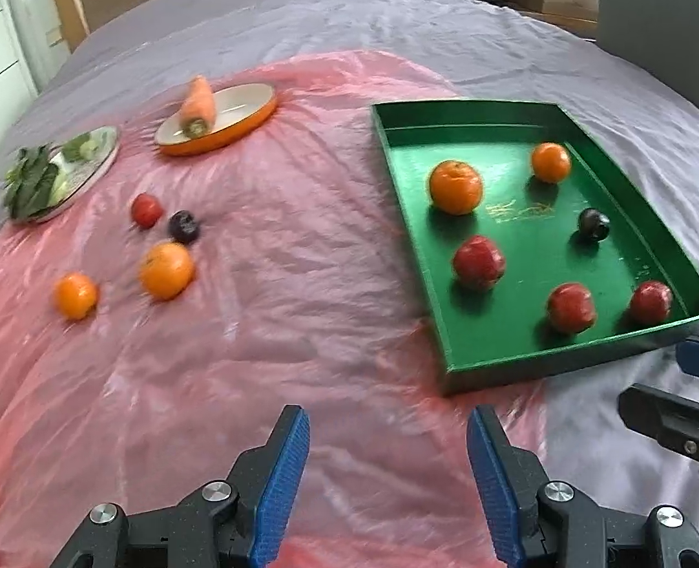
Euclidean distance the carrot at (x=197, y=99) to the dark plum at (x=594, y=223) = 46.7 centimetres.
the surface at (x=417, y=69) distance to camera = 47.8 centimetres.
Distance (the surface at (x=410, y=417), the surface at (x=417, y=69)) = 45.8 centimetres.
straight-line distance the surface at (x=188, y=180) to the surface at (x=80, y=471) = 29.7 centimetres.
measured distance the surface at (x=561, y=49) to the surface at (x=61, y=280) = 86.0 centimetres.
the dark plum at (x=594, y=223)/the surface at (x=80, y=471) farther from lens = The dark plum at (x=594, y=223).
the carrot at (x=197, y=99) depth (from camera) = 44.6 centimetres.
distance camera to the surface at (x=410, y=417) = 20.6 centimetres.
